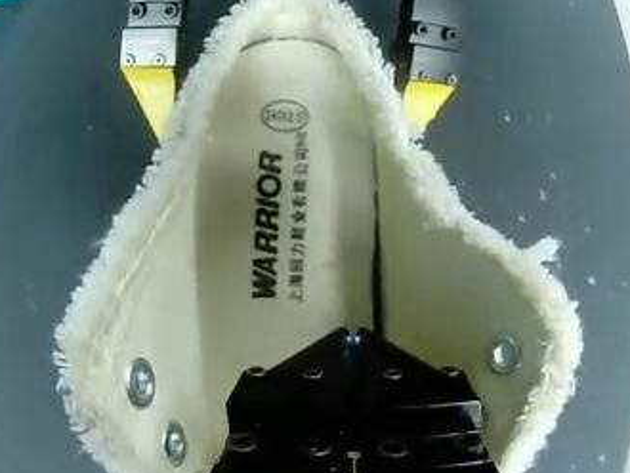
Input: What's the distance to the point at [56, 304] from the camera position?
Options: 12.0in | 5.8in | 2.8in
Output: 5.8in
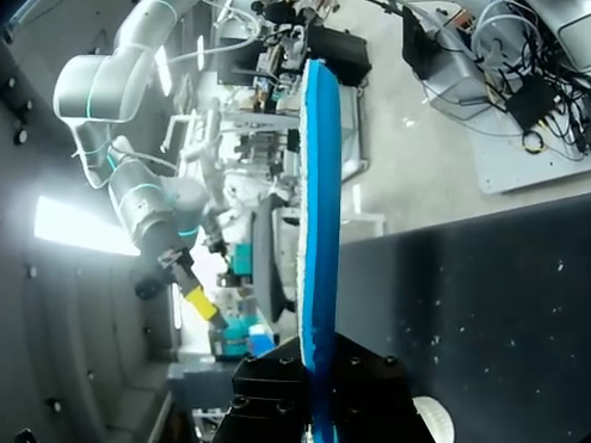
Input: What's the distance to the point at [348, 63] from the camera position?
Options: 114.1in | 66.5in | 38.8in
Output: 66.5in
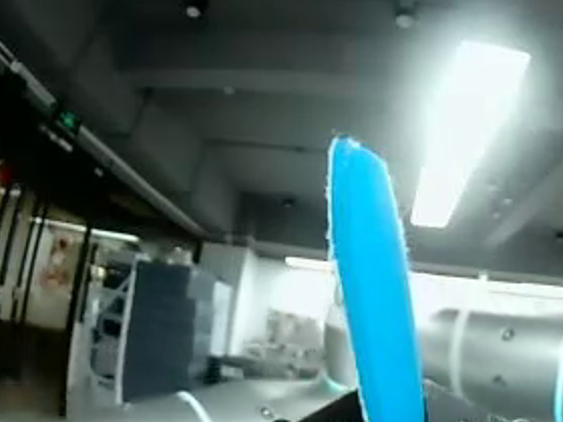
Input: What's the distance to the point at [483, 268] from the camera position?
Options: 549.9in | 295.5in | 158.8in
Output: 158.8in
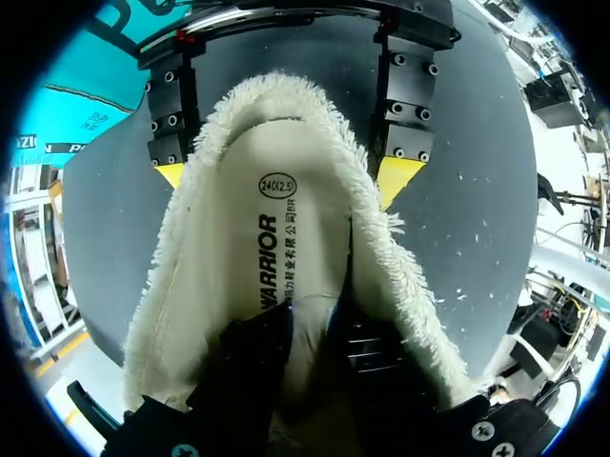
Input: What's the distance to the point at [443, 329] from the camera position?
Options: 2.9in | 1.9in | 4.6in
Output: 4.6in
